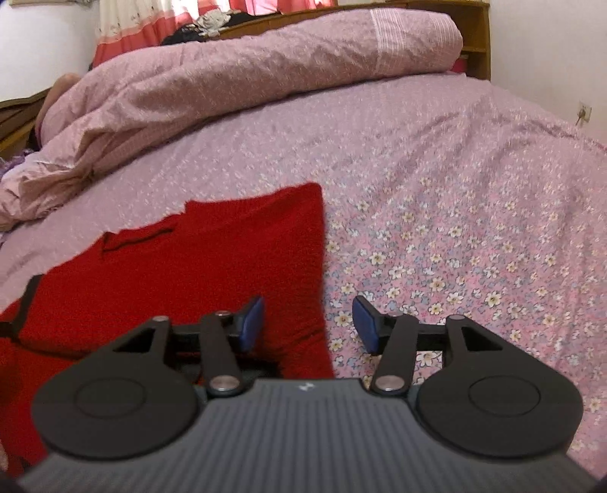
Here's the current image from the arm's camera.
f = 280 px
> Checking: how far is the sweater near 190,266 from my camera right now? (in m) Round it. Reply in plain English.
The z-distance from the camera to the sweater near 190,266 is 0.22 m.
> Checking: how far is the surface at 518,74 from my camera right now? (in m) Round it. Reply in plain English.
The z-distance from the camera to the surface at 518,74 is 1.14 m.
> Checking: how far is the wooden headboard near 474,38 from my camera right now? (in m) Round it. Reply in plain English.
The z-distance from the camera to the wooden headboard near 474,38 is 1.33 m.
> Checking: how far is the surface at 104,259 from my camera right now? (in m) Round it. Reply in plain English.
The z-distance from the camera to the surface at 104,259 is 0.28 m.
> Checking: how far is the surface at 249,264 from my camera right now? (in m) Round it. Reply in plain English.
The z-distance from the camera to the surface at 249,264 is 0.21 m.
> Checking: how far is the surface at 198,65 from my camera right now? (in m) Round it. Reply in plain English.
The z-distance from the camera to the surface at 198,65 is 0.52 m.
